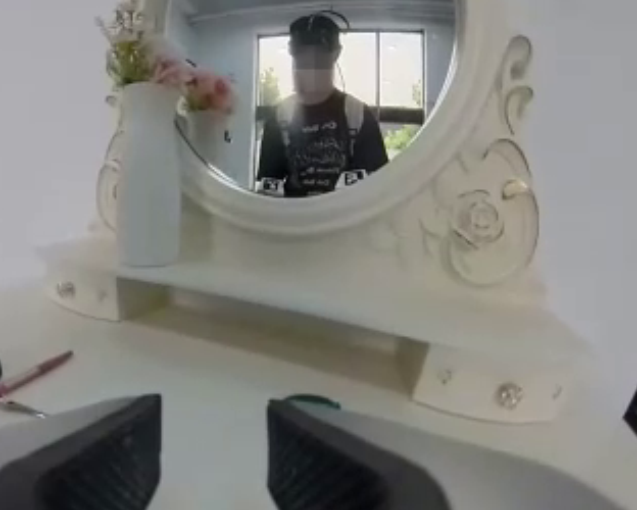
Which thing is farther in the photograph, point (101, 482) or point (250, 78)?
point (250, 78)

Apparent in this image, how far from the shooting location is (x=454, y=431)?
28.3 centimetres

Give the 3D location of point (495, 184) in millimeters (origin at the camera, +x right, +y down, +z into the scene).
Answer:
(215, -82, 369)

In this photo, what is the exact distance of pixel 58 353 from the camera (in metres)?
0.261

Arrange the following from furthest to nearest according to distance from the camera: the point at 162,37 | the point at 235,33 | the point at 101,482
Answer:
the point at 235,33, the point at 162,37, the point at 101,482

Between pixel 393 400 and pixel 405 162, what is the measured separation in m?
0.271

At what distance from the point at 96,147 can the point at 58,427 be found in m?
0.570

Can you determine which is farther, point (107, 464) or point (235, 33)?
point (235, 33)

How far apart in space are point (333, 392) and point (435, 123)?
332mm

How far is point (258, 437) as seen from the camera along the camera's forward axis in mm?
237

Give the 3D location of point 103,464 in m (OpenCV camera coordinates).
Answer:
(-0.048, 0.053, 0.053)

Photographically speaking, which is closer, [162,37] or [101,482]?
[101,482]

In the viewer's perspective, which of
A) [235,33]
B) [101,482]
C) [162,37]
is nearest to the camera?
[101,482]

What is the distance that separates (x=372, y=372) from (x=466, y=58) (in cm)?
39.2

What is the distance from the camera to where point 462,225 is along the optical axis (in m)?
0.383

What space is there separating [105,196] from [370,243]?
436mm

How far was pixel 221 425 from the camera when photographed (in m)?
0.240

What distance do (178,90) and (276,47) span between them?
0.525 feet

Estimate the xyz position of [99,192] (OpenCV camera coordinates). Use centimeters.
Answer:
(-37.6, -11.4, 43.9)

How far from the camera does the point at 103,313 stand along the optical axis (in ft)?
1.168

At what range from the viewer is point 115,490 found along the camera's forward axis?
0.189ft

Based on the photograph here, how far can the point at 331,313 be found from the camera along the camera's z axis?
0.311 m

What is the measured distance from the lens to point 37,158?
480mm
